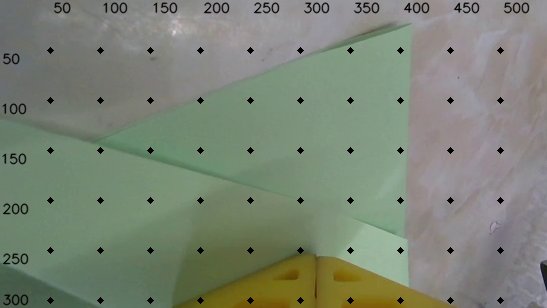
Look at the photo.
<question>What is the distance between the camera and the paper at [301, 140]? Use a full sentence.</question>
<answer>Seen from the camera, the paper at [301, 140] lies at a depth of 8.0 centimeters.</answer>
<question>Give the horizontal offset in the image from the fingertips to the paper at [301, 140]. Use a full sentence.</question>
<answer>In the left-right direction, the paper at [301, 140] is displaced from the claw by 0.3 centimeters left.</answer>
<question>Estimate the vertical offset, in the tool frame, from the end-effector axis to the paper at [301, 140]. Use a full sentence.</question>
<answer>On the wrist cam picture, the paper at [301, 140] is away from where the fingers aim, vertically, by 3.5 centimeters up.</answer>
